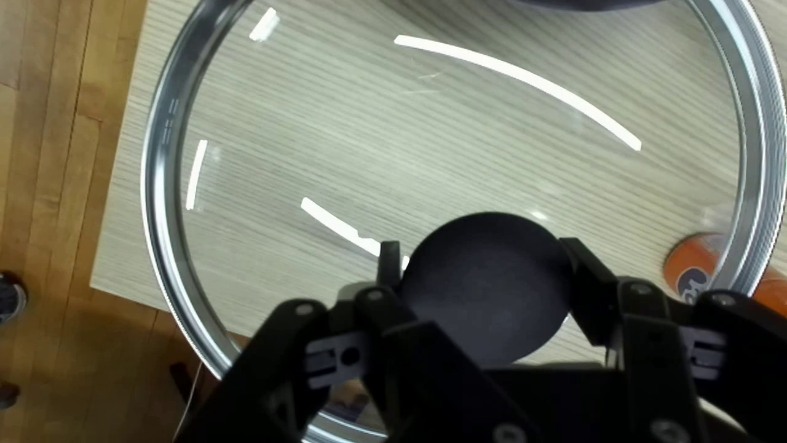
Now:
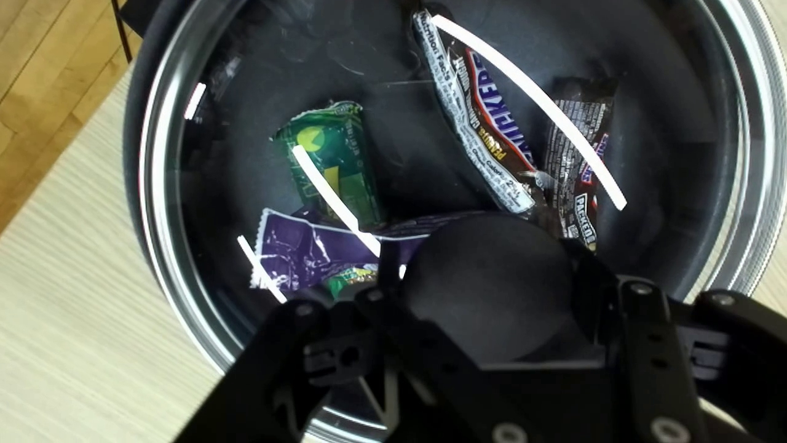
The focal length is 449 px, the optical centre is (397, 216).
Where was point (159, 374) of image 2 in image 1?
[346, 114]
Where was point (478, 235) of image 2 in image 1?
moved
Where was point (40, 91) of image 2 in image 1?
[106, 72]
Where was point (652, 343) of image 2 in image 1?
on the gripper
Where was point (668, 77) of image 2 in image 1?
out of view
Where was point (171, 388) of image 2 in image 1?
[362, 128]
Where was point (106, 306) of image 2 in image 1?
[274, 41]
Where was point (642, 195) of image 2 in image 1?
out of view
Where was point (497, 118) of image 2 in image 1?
out of view
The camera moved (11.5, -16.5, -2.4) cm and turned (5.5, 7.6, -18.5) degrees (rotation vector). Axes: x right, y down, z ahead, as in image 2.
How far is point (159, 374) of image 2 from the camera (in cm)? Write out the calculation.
Same point in image 1: (346, 114)
Lens distortion: small
Corrected for the turn = (346, 114) rotated by (-5.5, -7.6, 18.5) degrees = (315, 136)
Shift in y = 136 - 374 = -238 px
Pixels from centre = 136 - 216 = -80 px
Depth = (focal length * move down - pixels from centre * move ahead) / shift = (449 * (-16.5) - (-80) * (-2.4)) / (-238) = (-7408.5 - 192) / (-238) = -7600.5 / (-238) = 31.9 cm
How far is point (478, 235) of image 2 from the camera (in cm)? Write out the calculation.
Same point in image 1: it moved, so can't triangulate
Depth by eye ~ 14.8 cm
